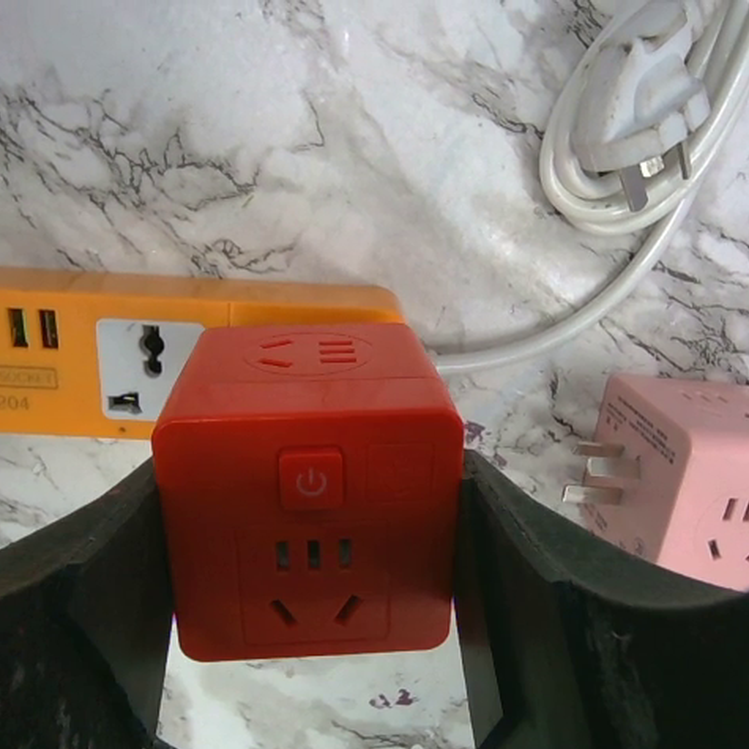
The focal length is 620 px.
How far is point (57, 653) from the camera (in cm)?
7.8
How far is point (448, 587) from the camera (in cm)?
12.6
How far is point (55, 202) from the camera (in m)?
0.208
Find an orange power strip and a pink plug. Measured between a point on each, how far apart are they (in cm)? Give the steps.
Orange power strip: at (18, 350), depth ≈ 19.3 cm
Pink plug: at (718, 481), depth ≈ 18.1 cm
Gap in the image plane ≈ 21.7 cm
Depth gap = 19.3 − 18.1 = 1.2 cm
Straight-line distance = √(gap in the image plane² + depth gap²) = √(21.7² + 1.2²) = 21.7 cm
